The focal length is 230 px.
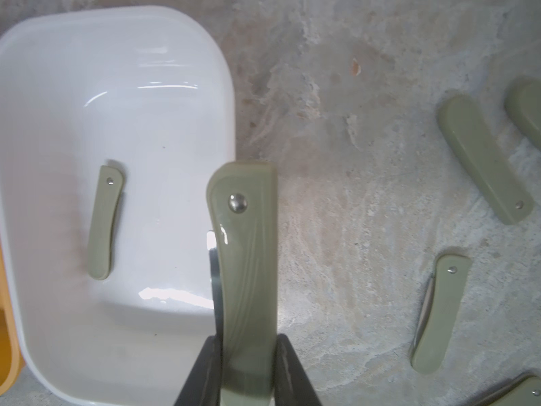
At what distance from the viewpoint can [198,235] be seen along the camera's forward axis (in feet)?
0.667

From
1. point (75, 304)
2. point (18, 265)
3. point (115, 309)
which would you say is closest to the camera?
point (18, 265)

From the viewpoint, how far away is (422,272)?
8.18 inches

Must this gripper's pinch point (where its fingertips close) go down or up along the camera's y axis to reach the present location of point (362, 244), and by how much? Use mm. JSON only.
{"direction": "up", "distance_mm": 21}

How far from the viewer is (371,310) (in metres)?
0.212

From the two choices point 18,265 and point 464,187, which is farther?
point 464,187

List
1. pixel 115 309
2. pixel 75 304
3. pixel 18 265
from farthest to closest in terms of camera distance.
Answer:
pixel 115 309 > pixel 75 304 > pixel 18 265

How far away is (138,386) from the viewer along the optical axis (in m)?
0.171

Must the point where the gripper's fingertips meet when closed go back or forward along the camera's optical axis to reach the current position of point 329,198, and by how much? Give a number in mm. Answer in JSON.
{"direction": "forward", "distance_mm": 109}

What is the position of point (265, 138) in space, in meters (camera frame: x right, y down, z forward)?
(-0.005, -0.050, 0.196)

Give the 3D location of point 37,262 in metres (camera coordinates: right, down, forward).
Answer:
(-0.184, 0.044, 0.159)

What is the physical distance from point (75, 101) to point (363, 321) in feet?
1.016

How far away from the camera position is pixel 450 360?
0.216 m

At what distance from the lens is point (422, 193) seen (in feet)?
0.658

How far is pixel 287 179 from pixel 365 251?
8.9 centimetres

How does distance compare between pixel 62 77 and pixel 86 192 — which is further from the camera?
pixel 86 192

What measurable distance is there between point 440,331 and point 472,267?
2.21 inches

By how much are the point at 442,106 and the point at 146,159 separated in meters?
0.244

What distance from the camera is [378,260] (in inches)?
8.14

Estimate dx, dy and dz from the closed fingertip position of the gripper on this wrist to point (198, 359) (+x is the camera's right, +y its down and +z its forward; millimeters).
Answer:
(-15, -4, -18)

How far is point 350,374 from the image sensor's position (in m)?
0.218

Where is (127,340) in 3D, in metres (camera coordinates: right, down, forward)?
(-0.147, 0.131, 0.213)

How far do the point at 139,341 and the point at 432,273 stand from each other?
279mm

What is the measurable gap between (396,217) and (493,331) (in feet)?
0.409

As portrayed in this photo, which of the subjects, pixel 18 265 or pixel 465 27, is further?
pixel 465 27

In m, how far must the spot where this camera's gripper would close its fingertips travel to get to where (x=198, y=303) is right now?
0.137

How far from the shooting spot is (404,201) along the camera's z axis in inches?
7.93
